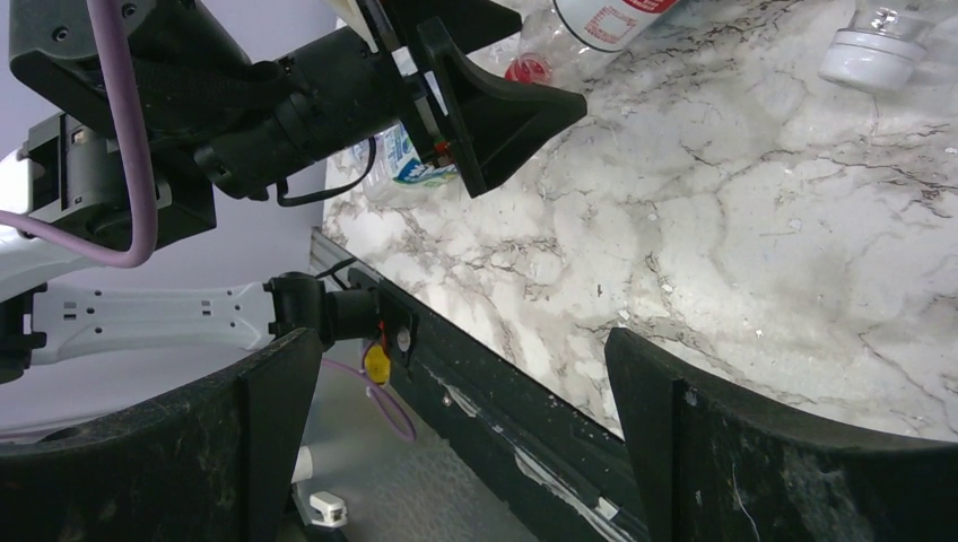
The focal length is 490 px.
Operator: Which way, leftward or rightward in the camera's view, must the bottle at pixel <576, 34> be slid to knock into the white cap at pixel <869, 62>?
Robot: Rightward.
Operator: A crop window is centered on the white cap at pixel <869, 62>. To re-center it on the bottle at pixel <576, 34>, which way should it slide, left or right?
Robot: Left.
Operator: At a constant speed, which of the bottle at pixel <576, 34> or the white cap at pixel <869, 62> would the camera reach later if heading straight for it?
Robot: The bottle.
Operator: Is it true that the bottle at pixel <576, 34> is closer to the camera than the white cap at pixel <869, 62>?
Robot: No.
